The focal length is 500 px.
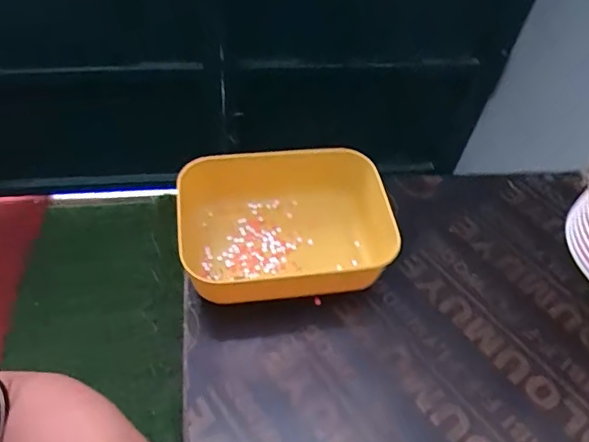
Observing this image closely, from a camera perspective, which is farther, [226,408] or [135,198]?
[135,198]

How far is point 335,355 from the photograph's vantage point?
440mm

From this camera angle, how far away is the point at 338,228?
0.51 metres

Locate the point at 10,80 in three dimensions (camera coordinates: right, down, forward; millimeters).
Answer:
(-738, -366, 1290)

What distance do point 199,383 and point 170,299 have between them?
3.132 feet

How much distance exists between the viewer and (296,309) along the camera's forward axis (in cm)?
45.9

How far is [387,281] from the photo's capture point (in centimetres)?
48.2

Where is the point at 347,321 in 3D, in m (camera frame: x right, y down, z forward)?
(0.048, 0.091, 0.458)

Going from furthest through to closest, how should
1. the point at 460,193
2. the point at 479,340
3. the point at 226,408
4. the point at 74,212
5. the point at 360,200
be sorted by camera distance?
the point at 74,212
the point at 460,193
the point at 360,200
the point at 479,340
the point at 226,408

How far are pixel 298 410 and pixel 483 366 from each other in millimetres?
167

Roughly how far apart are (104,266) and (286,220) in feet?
3.54

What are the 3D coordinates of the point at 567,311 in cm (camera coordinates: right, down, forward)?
(26.0, 8.6, 48.3)

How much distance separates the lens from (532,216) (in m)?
0.56

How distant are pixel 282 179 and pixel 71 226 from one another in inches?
50.21

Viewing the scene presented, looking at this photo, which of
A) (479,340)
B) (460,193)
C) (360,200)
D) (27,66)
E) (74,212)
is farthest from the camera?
(74,212)

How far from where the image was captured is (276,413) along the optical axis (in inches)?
16.09

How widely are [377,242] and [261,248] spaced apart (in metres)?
0.12

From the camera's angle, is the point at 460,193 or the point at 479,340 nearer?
the point at 479,340

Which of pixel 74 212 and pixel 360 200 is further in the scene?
pixel 74 212

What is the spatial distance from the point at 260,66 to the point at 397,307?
101.0 cm

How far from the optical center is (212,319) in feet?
1.48

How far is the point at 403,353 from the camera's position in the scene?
0.44 m

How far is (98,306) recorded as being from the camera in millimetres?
1419
